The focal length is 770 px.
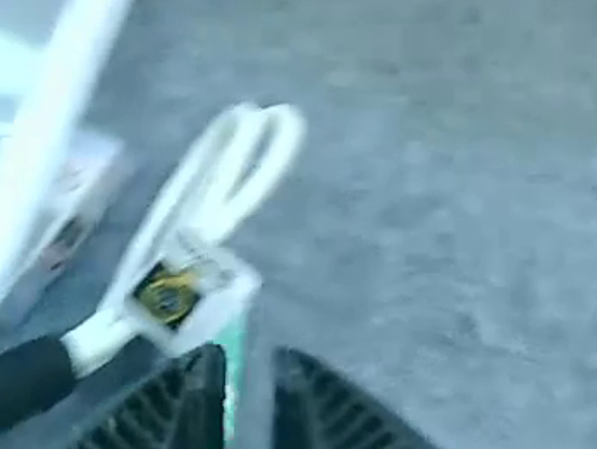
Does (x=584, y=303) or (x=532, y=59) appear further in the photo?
(x=532, y=59)

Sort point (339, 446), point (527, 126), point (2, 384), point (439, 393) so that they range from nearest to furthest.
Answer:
1. point (339, 446)
2. point (2, 384)
3. point (439, 393)
4. point (527, 126)

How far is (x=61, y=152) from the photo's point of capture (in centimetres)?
21.8

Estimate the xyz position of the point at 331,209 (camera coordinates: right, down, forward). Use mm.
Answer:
(10, -5, 225)

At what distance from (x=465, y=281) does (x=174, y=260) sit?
0.264 feet

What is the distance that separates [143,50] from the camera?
0.25m

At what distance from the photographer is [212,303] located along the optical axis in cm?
20.3

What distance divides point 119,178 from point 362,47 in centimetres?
8.8

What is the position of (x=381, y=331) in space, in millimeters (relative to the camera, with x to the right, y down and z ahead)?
(22, 29, 210)

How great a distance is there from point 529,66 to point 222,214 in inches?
4.22

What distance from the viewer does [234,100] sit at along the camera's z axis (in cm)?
24.2

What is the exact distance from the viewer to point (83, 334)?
0.20 meters

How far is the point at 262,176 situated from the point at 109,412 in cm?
13.2

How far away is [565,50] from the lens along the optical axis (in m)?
0.25

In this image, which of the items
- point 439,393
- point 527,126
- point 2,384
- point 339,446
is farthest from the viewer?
point 527,126

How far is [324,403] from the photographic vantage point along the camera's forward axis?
4.37 inches

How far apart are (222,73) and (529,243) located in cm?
10.7

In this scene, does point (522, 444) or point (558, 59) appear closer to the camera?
point (522, 444)

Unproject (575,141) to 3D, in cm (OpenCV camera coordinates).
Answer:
(8.2, -2.5, 23.3)

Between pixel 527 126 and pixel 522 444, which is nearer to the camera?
pixel 522 444

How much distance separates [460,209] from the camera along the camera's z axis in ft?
0.74

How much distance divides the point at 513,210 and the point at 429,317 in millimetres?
41

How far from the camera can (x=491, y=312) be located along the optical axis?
212 mm
